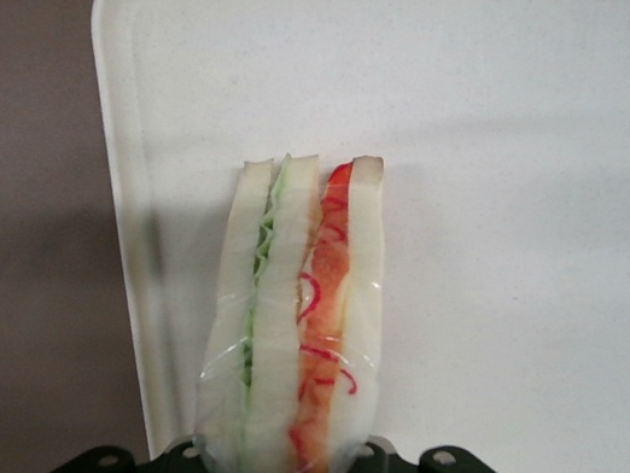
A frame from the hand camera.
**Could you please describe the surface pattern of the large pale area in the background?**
It is mostly plain off-white with very faint, fine speckles.

**How far off is the sandwich at (298,343) from whoever took this picture? In metres, please. A rough figure will do.**
0.13

**Tell me how far it is between the surface at (486,377) and the surface at (205,279). In metres, please. A rough figure will do.**
0.13

**depth check: the surface at (401,391) beyond the surface at (213,331)? (Y/N)**
Y

**how far is the surface at (626,114) from the sandwich at (298,343) in real life
In metres, please. A rough figure will do.**
0.17

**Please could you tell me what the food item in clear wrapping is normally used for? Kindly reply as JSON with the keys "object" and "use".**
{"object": "sandwich", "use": "eating as a snack or light meal"}

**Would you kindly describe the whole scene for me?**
A wrapped sandwich with pale bread, green leafy filling and a red-orange filling is seen against a white, tray-like surface. Dark gripper parts are visible along the bottom edge, and a plain brownish-grey area lies to the left.

